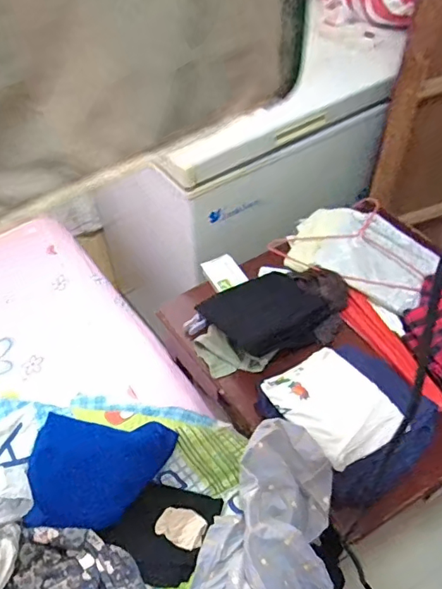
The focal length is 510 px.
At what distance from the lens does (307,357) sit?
1016mm

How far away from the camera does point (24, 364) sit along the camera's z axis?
1.25m

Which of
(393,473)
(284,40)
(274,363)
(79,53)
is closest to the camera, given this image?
(79,53)

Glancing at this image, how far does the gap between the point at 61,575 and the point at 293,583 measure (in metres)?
0.40

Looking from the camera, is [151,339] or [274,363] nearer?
[274,363]

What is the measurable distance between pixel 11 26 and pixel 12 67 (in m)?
0.02

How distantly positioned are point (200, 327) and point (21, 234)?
0.82m

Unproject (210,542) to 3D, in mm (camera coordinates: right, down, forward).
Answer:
(-15, 431, 816)

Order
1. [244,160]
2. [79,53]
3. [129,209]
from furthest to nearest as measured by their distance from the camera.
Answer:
[129,209], [244,160], [79,53]

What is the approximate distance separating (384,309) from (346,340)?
0.12 m

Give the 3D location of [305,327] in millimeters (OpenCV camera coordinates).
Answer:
(177, 76, 1085)

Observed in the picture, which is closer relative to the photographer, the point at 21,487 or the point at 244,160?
the point at 21,487

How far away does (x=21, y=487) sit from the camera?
890 millimetres

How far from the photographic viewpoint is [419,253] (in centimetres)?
120.2

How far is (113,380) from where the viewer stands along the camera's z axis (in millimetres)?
1174

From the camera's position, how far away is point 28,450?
930mm

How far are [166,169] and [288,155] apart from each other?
313 mm

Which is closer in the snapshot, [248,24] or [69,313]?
[248,24]

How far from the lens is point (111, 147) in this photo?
325 millimetres

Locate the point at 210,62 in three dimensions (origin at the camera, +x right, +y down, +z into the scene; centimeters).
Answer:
(-0.7, -12.3, 32.1)

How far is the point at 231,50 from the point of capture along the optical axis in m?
0.32

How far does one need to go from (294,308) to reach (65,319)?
2.075 feet

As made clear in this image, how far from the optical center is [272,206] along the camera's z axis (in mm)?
1389
